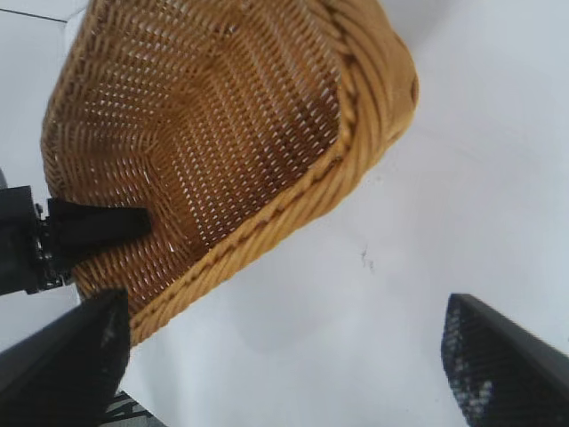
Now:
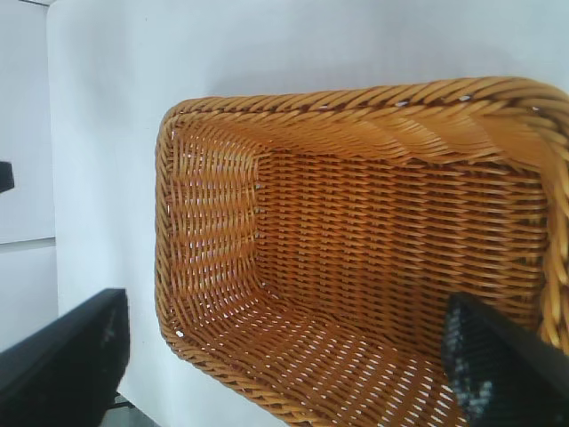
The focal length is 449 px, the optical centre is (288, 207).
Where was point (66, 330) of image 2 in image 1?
on the gripper
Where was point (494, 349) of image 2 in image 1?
on the gripper
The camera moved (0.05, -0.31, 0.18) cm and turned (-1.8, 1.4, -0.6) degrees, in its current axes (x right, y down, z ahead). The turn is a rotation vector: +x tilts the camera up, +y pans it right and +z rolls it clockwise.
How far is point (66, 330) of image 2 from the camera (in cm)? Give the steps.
Match in image 1: it moves with the camera, so can't triangulate
Depth ≈ 9.2 cm
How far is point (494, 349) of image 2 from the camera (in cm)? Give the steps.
Match in image 1: it moves with the camera, so can't triangulate
Depth ≈ 9.6 cm
